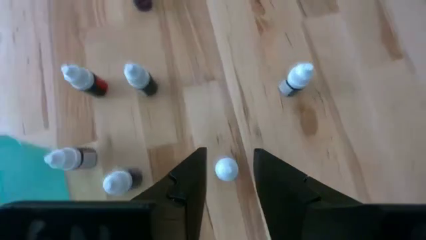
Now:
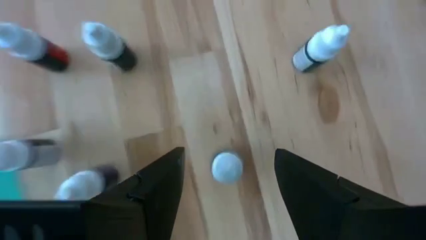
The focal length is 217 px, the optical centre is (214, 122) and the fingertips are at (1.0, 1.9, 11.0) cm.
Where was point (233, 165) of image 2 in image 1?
[231, 167]
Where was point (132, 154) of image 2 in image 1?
[153, 159]
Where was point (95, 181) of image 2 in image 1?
[127, 179]
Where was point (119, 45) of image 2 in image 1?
[147, 78]
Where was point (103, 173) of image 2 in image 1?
[130, 174]
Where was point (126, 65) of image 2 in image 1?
[149, 91]
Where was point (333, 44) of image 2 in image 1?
[304, 76]
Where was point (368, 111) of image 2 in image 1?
[341, 127]
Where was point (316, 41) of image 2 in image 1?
[292, 74]
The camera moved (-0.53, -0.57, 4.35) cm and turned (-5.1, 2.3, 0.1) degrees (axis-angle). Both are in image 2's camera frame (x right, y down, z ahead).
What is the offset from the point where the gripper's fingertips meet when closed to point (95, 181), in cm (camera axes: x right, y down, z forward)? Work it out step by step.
In image 1: (127, 179)
Lens distortion: small
Without the rotation = (127, 179) rotated by (5.1, -2.3, -0.1) degrees = (119, 160)
Disparity in x = 119 - 95 = 24 px
Pixels from centre = 119 - 214 = -95 px
Depth = (focal length * move right - pixels from centre * move ahead) / disparity = (217 * (-0.53) - (-95) * 4.35) / 24 = (-115.01 - (-413.25)) / 24 = 298.24 / 24 = 12.4 cm
Right of the camera = (x - centre x) * depth / focal length = (95 - 214) * 12.4 / 217 = -6.8 cm
Down from the camera = (y - centre y) * depth / focal length = (181 - 122) * 12.4 / 217 = 3.4 cm
From the fingertips = (right, down, depth) - fingertips = (-6.8, 3.4, 12.4) - (1.0, 1.9, 11.0) = (-7.8, 1.5, 1.4) cm
Between the fingers? no
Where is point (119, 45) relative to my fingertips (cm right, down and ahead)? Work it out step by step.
In image 1: (147, 78)
Lens distortion: small
Without the rotation = (147, 78) rotated by (5.1, -2.3, -0.1) degrees = (136, 57)
Disparity in x = 136 - 119 = 17 px
Pixels from centre = 136 - 214 = -78 px
Depth = (focal length * move right - pixels from centre * move ahead) / disparity = (217 * (-0.53) - (-78) * 4.35) / 17 = (-115.01 - (-339.3)) / 17 = 224.29 / 17 = 13.2 cm
Right of the camera = (x - centre x) * depth / focal length = (119 - 214) * 13.2 / 217 = -5.8 cm
Down from the camera = (y - centre y) * depth / focal length = (45 - 122) * 13.2 / 217 = -4.7 cm
From the fingertips = (right, down, depth) - fingertips = (-5.8, -4.7, 13.2) - (1.0, 1.9, 11.0) = (-6.8, -6.6, 2.2) cm
Between the fingers? no
